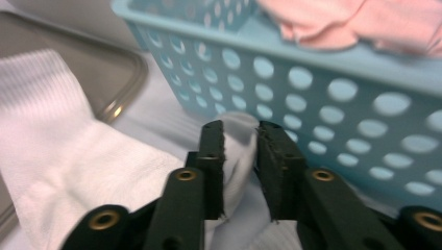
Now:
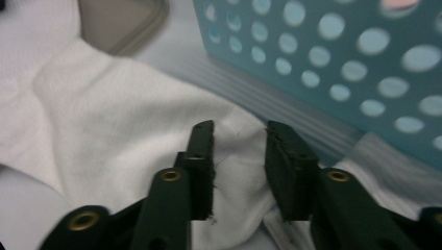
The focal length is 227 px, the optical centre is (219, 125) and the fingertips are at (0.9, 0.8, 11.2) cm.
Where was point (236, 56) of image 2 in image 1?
[204, 110]
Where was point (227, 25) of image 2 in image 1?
[190, 88]
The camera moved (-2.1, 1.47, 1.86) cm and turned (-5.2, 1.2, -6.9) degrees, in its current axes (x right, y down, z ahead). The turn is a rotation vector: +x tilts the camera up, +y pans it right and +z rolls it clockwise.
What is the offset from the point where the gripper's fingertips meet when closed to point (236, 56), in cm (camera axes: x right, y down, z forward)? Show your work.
Same point in image 1: (204, 110)
Lens distortion: small
Corrected for the turn = (204, 110) rotated by (5.2, -1.2, 6.9) degrees = (202, 87)
Disparity in x = 202 - 236 = -34 px
Pixels from centre = 202 - 219 = -17 px
Depth = (focal length * move right - pixels from centre * move ahead) / disparity = (227 * (-2.1) - (-17) * 1.86) / (-34) = (-476.7 - (-31.62)) / (-34) = -445.08 / (-34) = 13.1 cm
Right of the camera = (x - centre x) * depth / focal length = (236 - 219) * 13.1 / 227 = 1.0 cm
Down from the camera = (y - centre y) * depth / focal length = (56 - 125) * 13.1 / 227 = -4.0 cm
Offset = (right, down, depth) - fingertips = (1.0, -4.0, 13.1) - (0.9, 0.8, 11.2) = (0.1, -4.8, 1.9) cm
Between the fingers? no
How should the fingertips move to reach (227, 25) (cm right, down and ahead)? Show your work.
Same point in image 1: (190, 88)
Lens distortion: small
Corrected for the turn = (190, 88) rotated by (5.2, -1.2, 6.9) degrees = (191, 63)
Disparity in y = 63 - 25 = 38 px
Pixels from centre = 63 - 125 = -62 px
Depth = (focal length * move down - pixels from centre * move ahead) / disparity = (227 * 1.47 - (-62) * 1.86) / 38 = (333.69 - (-115.32)) / 38 = 449.01 / 38 = 11.8 cm
Right of the camera = (x - centre x) * depth / focal length = (227 - 219) * 11.8 / 227 = 0.4 cm
Down from the camera = (y - centre y) * depth / focal length = (25 - 125) * 11.8 / 227 = -5.2 cm
Offset = (right, down, depth) - fingertips = (0.4, -5.2, 11.8) - (0.9, 0.8, 11.2) = (-0.5, -6.0, 0.6) cm
Between the fingers? no
